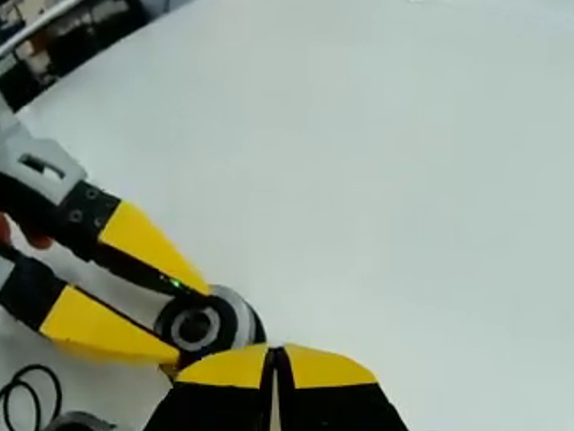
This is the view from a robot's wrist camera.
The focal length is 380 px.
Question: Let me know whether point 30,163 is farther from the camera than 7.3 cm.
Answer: Yes.

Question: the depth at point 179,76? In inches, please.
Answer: 13.8 in, roughly.

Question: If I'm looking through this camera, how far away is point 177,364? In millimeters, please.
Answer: About 124 mm from the camera.

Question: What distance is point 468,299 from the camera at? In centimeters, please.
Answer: I'd say 13.3 cm.

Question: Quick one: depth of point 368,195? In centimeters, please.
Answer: I'd say 18.4 cm.

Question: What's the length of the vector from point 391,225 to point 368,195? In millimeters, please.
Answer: Straight line: 23 mm.

